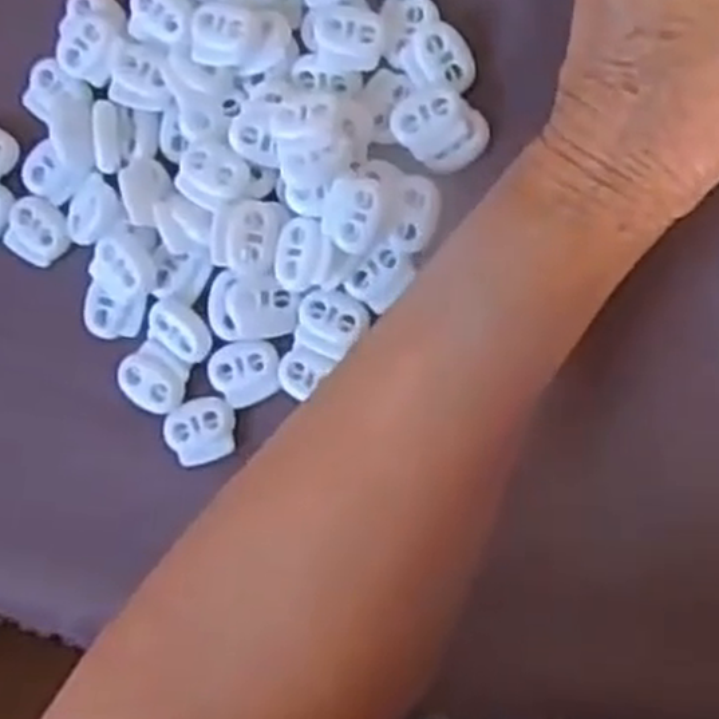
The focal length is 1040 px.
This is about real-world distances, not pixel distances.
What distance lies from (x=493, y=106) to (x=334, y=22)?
0.053 metres

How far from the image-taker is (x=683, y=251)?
287 millimetres

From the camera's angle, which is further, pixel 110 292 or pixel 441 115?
pixel 110 292

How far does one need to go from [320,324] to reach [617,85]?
0.126 metres

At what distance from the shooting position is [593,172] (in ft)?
0.783

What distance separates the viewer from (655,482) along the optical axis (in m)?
0.291

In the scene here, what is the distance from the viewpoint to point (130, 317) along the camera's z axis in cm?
34.1

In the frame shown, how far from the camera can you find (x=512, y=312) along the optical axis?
0.829ft

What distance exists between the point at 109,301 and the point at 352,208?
0.292 feet

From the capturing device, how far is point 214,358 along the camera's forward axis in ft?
1.087

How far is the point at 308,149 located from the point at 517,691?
0.165 m

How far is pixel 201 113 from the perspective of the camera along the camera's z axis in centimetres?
32.2

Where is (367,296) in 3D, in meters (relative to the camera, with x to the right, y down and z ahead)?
(0.003, -0.019, 0.317)

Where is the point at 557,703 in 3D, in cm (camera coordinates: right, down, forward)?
(5.6, 9.6, 29.3)

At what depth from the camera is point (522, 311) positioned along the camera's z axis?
25.1 cm

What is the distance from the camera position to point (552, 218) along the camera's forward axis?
0.797 feet

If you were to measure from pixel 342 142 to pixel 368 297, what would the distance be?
47mm

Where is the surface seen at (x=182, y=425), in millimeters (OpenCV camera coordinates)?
(-53, 19, 336)

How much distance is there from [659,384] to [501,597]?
7.4 cm
